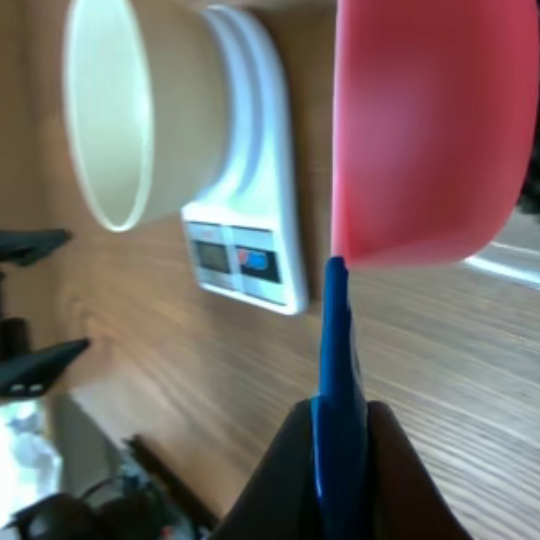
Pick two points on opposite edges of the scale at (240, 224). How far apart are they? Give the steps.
Physical size ≈ 21.5 cm
Edge pixels: (219, 5), (248, 302)
Size in the image = √((248 - 219)² + (302 - 5)²) = 298 px
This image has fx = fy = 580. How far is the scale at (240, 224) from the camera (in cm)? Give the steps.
Depth = focal length × physical size / size in the image = 580 × 21.5 / 298 = 41.8 cm
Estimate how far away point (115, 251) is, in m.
0.75
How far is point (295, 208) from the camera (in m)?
0.41
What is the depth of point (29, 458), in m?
2.04
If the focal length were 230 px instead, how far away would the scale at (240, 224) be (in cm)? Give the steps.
Depth = focal length × physical size / size in the image = 230 × 21.5 / 298 = 16.6 cm
